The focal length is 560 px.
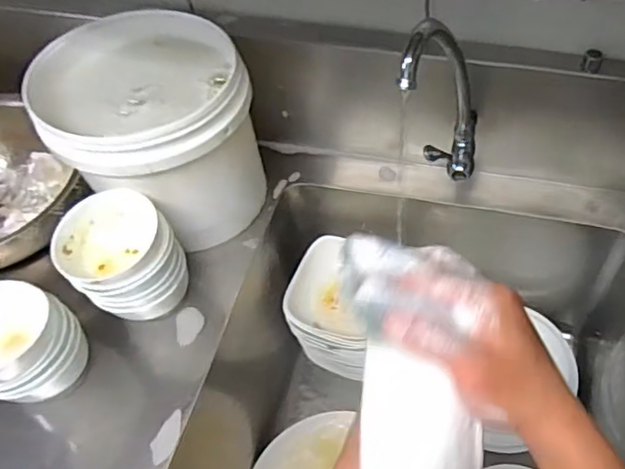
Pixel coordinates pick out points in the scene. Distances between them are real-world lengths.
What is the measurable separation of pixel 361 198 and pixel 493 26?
0.310 m

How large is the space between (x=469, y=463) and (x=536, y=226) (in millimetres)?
560

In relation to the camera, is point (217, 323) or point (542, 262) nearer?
point (217, 323)

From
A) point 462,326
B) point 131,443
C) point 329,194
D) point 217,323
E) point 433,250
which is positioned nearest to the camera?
point 462,326

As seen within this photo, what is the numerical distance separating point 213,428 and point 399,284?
1.456 feet

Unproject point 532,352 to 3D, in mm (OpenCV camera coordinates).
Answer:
(133, 71, 317)

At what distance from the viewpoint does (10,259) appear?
2.483 ft

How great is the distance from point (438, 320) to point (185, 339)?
0.429 meters

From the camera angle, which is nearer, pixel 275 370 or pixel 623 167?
pixel 623 167

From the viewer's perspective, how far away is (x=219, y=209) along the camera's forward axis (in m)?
0.734

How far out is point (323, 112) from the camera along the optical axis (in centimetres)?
91.6

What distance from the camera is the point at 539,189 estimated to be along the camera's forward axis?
758 mm

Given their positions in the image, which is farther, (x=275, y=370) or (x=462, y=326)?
(x=275, y=370)

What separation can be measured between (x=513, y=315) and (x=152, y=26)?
59.2 cm

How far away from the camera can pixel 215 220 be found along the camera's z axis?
29.06 inches

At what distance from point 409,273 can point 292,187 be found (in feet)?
1.602

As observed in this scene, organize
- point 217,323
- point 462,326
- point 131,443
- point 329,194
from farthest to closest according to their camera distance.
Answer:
1. point 329,194
2. point 217,323
3. point 131,443
4. point 462,326

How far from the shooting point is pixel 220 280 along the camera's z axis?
731mm

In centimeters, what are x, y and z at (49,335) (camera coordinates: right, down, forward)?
(-24.7, 10.2, 61.6)

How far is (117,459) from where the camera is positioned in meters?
0.622

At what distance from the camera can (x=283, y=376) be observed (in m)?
0.900

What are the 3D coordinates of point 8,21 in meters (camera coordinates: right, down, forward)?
(-0.443, -0.319, 1.004)

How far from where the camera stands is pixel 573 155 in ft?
2.386
